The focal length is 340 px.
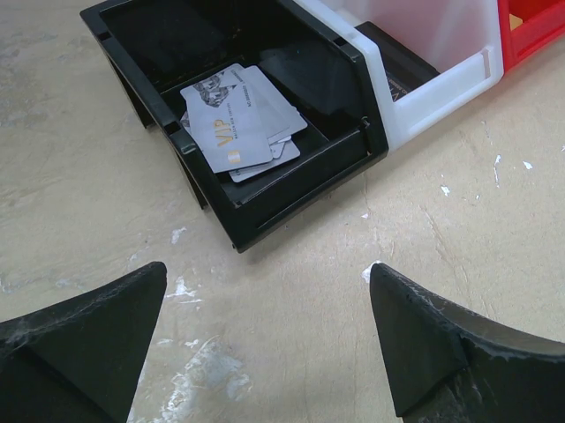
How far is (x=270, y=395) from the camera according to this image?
189mm

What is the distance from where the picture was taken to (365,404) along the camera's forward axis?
18.7 cm

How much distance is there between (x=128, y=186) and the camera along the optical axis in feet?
0.823

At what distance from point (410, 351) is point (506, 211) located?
0.617ft

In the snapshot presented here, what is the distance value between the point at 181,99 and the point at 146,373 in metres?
0.207

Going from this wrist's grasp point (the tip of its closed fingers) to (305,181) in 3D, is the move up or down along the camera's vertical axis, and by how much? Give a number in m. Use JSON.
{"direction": "up", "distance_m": 0.044}

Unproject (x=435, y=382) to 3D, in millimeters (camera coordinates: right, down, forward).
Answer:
(37, 42, 86)

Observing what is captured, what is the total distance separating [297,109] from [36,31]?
10.82 inches

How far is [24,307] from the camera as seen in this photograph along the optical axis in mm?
211

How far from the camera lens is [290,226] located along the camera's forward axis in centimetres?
23.6

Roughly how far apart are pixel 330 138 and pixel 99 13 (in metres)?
0.175

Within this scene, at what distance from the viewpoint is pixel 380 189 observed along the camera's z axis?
249mm

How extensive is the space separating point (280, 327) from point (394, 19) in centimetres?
28.0

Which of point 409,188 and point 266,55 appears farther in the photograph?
point 266,55

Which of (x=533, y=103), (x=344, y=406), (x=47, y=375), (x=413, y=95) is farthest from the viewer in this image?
(x=533, y=103)

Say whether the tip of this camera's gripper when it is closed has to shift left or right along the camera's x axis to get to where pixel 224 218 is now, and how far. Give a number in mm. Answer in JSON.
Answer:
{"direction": "left", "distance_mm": 26}

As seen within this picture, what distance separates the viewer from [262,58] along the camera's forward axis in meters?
0.288

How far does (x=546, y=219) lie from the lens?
0.782 feet

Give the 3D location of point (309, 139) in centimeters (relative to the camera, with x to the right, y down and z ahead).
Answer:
(1.7, -5.8, 26.5)

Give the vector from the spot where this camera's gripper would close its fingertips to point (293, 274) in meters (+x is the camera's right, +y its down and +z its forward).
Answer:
(0.012, 0.014, 0.073)

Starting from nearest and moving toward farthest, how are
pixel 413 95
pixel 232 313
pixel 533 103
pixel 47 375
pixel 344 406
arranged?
pixel 47 375 < pixel 344 406 < pixel 232 313 < pixel 413 95 < pixel 533 103

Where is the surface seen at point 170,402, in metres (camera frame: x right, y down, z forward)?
(-0.064, 0.104, 0.187)

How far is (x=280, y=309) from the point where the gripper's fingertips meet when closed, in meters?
0.071

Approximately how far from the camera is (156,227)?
0.773 feet

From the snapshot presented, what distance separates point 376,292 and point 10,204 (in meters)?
0.260

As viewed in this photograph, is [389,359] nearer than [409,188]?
Yes

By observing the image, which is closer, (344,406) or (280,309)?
(344,406)
